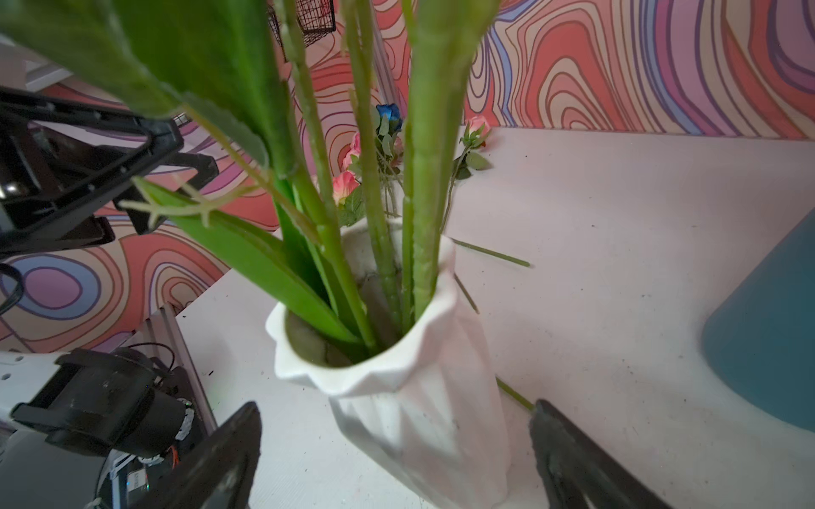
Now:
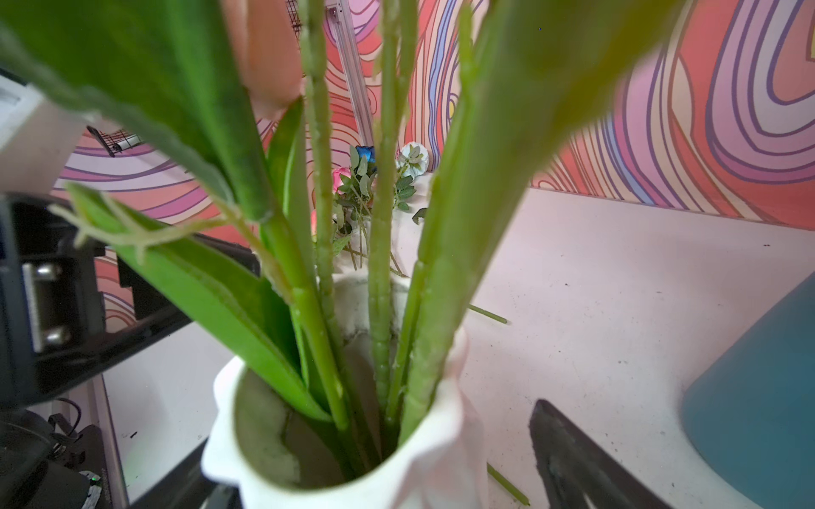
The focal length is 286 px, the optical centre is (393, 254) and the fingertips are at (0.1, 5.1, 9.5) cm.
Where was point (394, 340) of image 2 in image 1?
[398, 273]
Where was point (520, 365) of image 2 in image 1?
[541, 304]
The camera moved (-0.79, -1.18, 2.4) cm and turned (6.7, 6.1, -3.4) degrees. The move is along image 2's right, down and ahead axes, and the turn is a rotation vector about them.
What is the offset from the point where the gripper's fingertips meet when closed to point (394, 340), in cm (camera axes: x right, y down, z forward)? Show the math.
In image 1: (398, 273)
Lens distortion: small, but non-square pixels can throw off triangulation
Estimated depth ≈ 8.9 cm
Right of the camera ≈ 0.0 cm
Down from the camera ≈ 2.5 cm
From the fingertips = (right, down, depth) - fingertips = (0.0, 2.5, 8.9) - (0.1, 5.1, 9.5) = (-0.1, -2.6, -0.6) cm
If I closed now, would that point be between the fingertips? no
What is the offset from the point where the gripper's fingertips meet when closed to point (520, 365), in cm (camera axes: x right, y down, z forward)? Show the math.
In image 1: (541, 304)
Lens distortion: small, but non-square pixels can throw off triangulation
Estimated depth ≈ 31.4 cm
Right of the camera ≈ 14.0 cm
Down from the camera ≈ 11.4 cm
From the fingertips = (right, down, depth) - fingertips = (14.0, 11.4, 31.4) - (0.1, 5.1, 9.5) = (13.9, 6.3, 21.9) cm
If I closed now, would that point be between the fingertips? no
